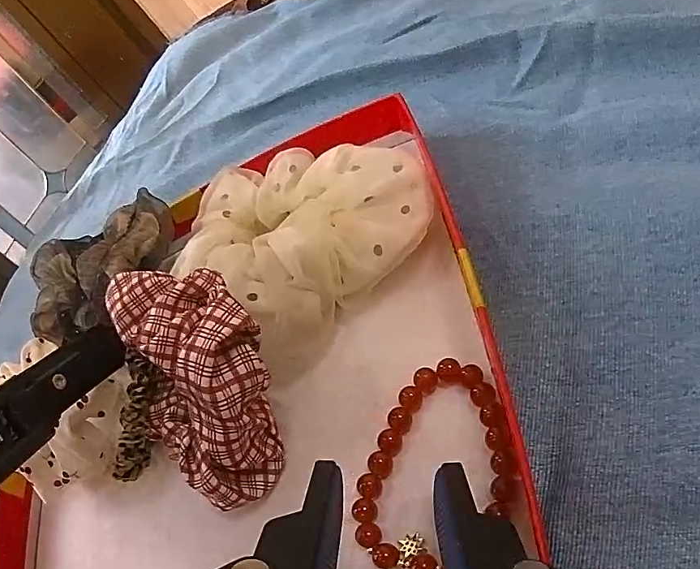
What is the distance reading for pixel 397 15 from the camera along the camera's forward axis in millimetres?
372

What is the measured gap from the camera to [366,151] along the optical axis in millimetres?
211

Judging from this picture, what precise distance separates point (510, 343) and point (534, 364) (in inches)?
0.46

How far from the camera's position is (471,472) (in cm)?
13.4

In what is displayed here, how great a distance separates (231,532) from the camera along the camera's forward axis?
0.158 metres

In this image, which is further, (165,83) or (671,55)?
(165,83)

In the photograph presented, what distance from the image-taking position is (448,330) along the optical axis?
0.168 meters

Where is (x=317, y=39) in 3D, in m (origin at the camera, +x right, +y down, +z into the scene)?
(-0.032, -0.225, 0.418)

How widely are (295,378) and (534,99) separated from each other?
0.596 ft

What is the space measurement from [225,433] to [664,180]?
0.601 feet

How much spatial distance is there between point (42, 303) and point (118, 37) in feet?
3.071

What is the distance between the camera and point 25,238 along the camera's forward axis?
81.5 cm

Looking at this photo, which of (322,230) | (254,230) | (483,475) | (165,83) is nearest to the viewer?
(483,475)

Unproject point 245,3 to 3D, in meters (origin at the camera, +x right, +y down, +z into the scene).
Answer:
(-0.132, -0.349, 0.536)

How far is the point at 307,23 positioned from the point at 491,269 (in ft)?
1.217

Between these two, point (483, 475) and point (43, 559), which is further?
point (43, 559)

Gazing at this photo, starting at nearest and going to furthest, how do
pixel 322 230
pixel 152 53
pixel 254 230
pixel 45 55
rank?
pixel 322 230
pixel 254 230
pixel 45 55
pixel 152 53

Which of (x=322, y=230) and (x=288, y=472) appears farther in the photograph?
(x=322, y=230)

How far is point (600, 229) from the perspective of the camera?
0.167 metres

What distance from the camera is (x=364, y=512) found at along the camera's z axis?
0.452 ft

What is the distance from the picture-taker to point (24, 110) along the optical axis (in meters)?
0.787

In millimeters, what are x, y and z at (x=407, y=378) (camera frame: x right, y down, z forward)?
(19, 31, 164)

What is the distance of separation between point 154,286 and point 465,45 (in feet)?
0.735
